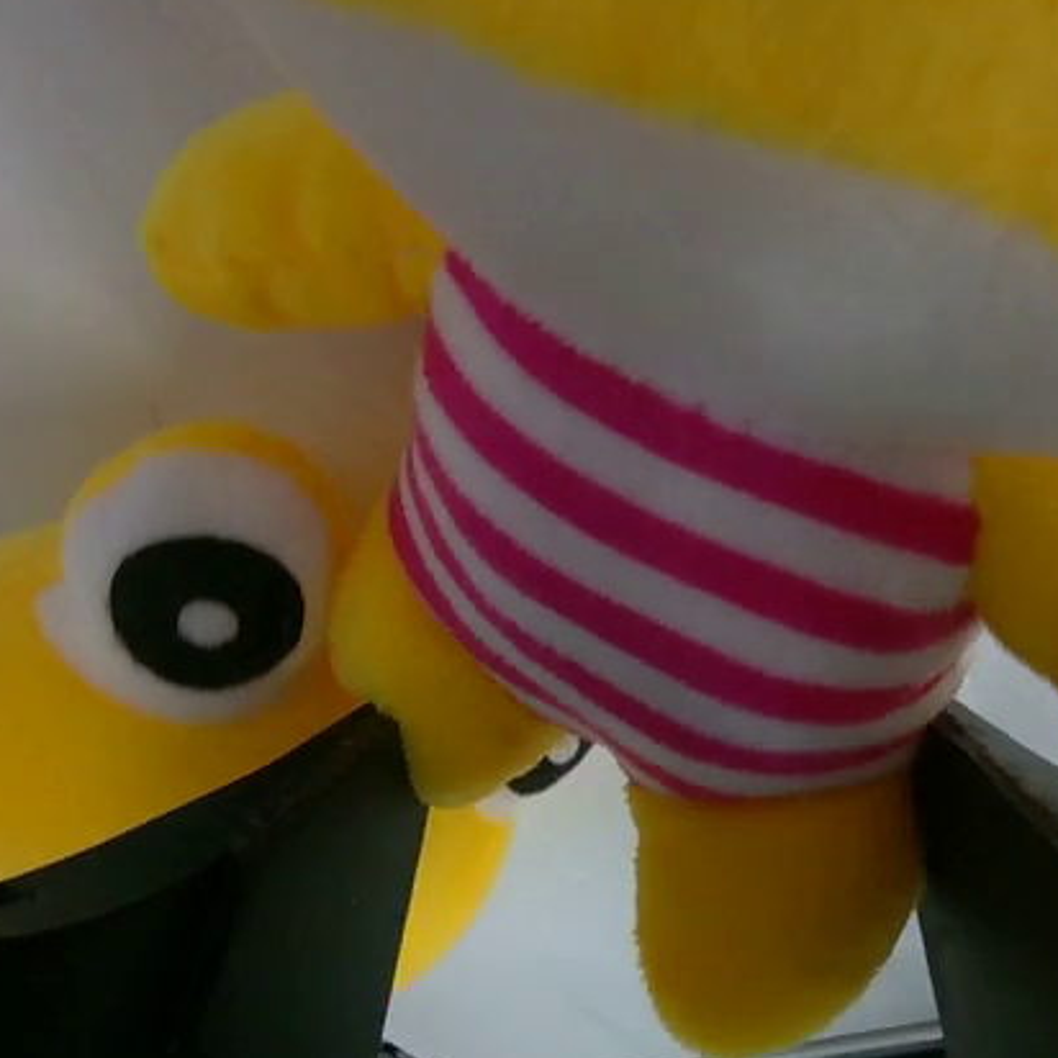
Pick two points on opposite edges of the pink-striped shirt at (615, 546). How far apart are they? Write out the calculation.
Physical span ≈ 6.1 cm
Opposite edges: (406, 459), (953, 688)
Span in the image = √((953 − 406)² + (688 − 459)²) = 593 px
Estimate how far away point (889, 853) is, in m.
0.114
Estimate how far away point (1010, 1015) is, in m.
0.099
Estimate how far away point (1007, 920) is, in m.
0.100
